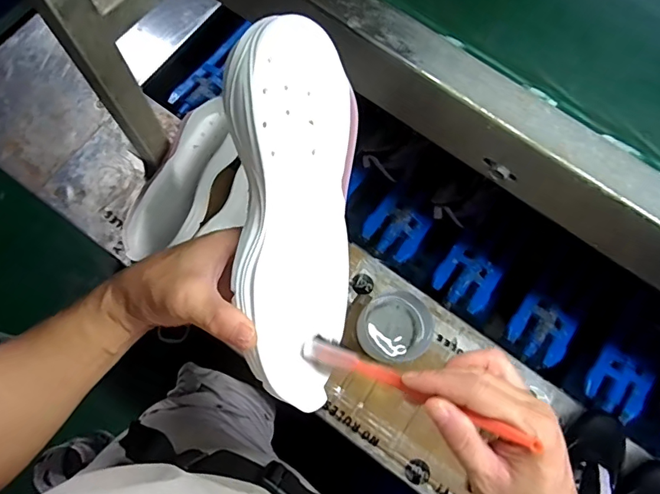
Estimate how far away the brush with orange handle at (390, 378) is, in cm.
32.3
